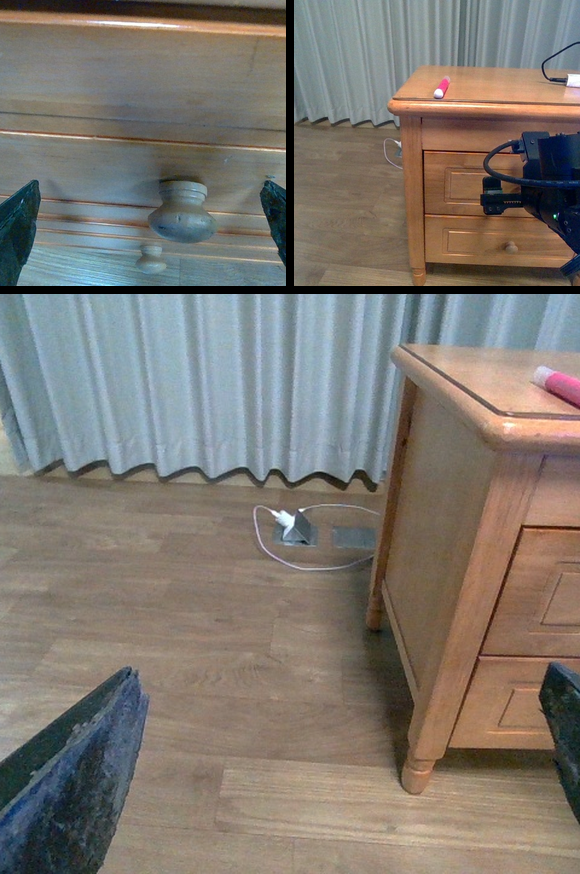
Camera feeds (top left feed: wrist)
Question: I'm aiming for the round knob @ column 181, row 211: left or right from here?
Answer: right

